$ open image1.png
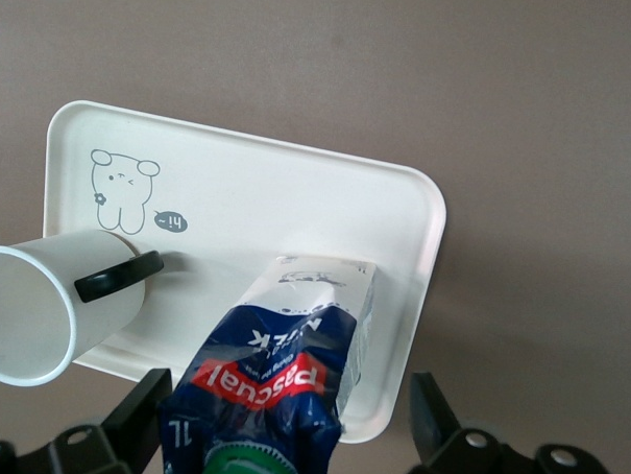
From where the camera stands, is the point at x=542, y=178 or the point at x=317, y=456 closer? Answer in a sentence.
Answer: Of the point at x=542, y=178 and the point at x=317, y=456, the camera is closer to the point at x=317, y=456.
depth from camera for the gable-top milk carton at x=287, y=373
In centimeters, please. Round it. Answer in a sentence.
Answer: The estimated depth of the gable-top milk carton at x=287, y=373 from the camera is 14 centimeters.
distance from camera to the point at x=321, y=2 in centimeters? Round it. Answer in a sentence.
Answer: The picture puts the point at x=321, y=2 at a depth of 27 centimeters.
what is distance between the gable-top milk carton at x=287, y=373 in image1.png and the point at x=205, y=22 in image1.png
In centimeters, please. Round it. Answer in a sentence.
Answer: The distance separating the gable-top milk carton at x=287, y=373 in image1.png and the point at x=205, y=22 in image1.png is roughly 26 centimeters.
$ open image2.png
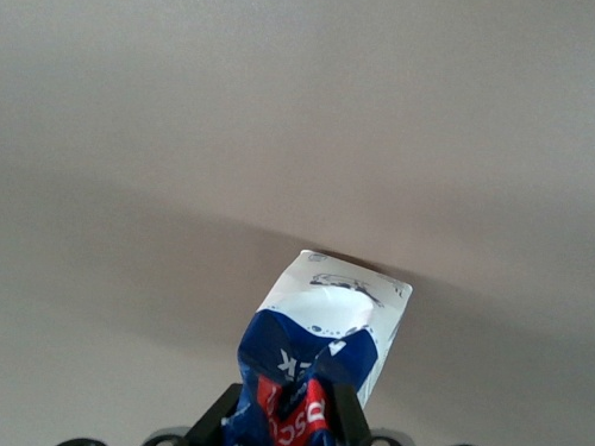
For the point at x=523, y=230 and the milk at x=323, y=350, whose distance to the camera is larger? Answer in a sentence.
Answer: Between the milk at x=323, y=350 and the point at x=523, y=230, the one that lies farther from the camera is the point at x=523, y=230.
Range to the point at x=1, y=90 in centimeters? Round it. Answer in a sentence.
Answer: The point at x=1, y=90 lies at roughly 33 centimeters from the camera.
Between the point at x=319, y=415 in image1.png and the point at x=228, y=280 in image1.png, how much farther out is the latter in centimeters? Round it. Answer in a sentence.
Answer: The depth of the point at x=228, y=280 in image1.png minus the depth of the point at x=319, y=415 in image1.png comes out to 19 centimeters.
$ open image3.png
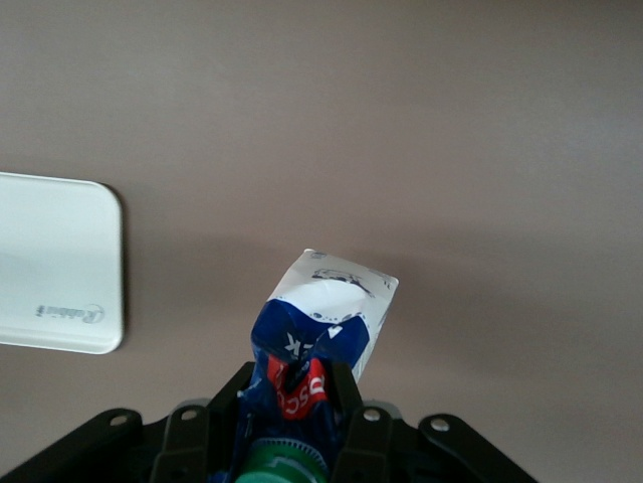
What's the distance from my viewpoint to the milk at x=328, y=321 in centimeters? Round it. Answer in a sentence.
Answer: The distance between the lens and the milk at x=328, y=321 is 17 centimeters.
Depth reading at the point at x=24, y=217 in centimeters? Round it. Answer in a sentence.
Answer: In camera coordinates, the point at x=24, y=217 has a depth of 47 centimeters.
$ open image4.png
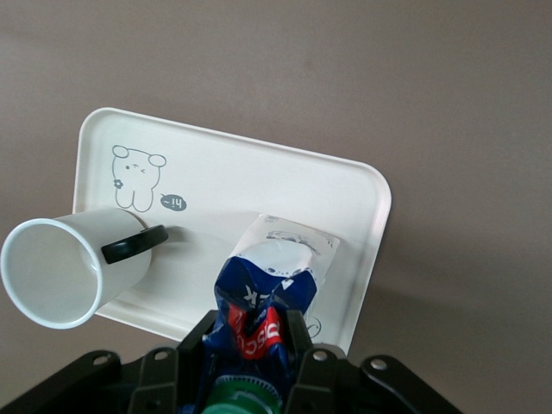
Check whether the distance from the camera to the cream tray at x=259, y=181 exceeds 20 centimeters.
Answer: yes
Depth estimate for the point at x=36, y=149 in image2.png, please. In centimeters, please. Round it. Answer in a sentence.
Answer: The point at x=36, y=149 in image2.png sits 33 centimeters from the camera.
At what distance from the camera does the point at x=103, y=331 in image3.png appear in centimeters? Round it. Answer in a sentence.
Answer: The camera depth at the point at x=103, y=331 in image3.png is 49 centimeters.
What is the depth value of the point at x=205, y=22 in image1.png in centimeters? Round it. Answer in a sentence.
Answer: The camera depth at the point at x=205, y=22 in image1.png is 29 centimeters.
